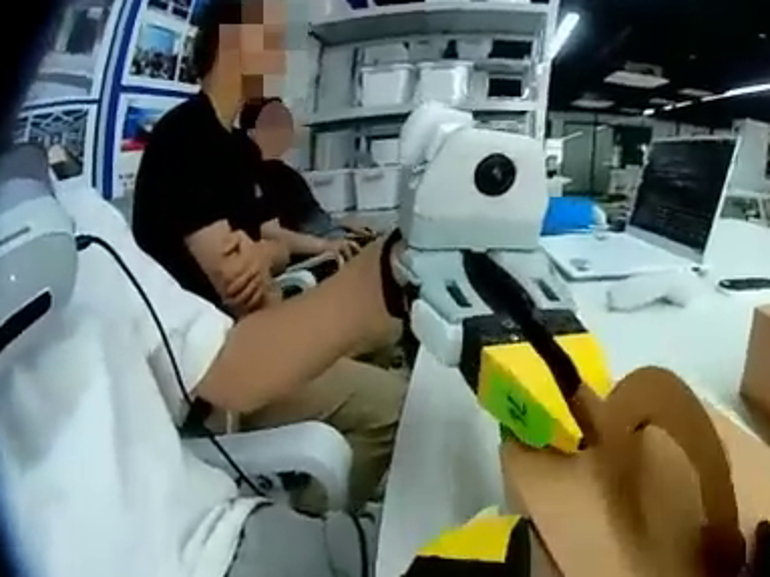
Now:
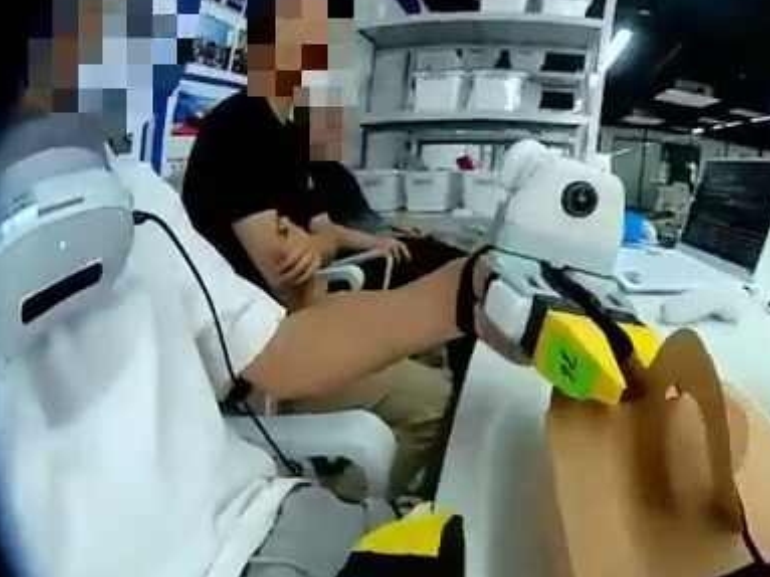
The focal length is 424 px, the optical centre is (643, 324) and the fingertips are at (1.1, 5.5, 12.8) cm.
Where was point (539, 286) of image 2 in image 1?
[467, 301]
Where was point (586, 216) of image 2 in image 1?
[503, 192]
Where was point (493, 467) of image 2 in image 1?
[445, 470]
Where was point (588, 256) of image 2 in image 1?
[508, 233]
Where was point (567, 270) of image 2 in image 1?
[490, 252]
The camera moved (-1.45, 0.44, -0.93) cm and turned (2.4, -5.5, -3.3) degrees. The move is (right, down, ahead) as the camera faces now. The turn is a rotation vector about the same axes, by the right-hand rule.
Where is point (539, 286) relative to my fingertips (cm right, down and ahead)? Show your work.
Same point in image 1: (467, 301)
Lens distortion: too large to triangulate
Estimated depth ≈ 20.5 cm
Right of the camera = (x − centre x) × depth / focal length = (539 − 643) × 20.5 / 424 = -5.0 cm
Down from the camera = (y − centre y) × depth / focal length = (286 − 324) × 20.5 / 424 = -1.8 cm
From the fingertips = (right, down, depth) − fingertips = (-5.0, -1.8, 20.5) − (1.1, 5.5, 12.8) = (-6.1, -7.3, 7.7) cm
Would the fingertips close on that exact spot? no
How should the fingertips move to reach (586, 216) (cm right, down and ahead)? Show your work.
Same point in image 1: (503, 192)
Lens distortion: too large to triangulate
Estimated depth ≈ 24.4 cm
Right of the camera ≈ -3.4 cm
Down from the camera ≈ -6.5 cm
From the fingertips = (right, down, depth) − fingertips = (-3.4, -6.5, 24.4) − (1.1, 5.5, 12.8) = (-4.5, -12.0, 11.6) cm
Would the fingertips close on that exact spot? no
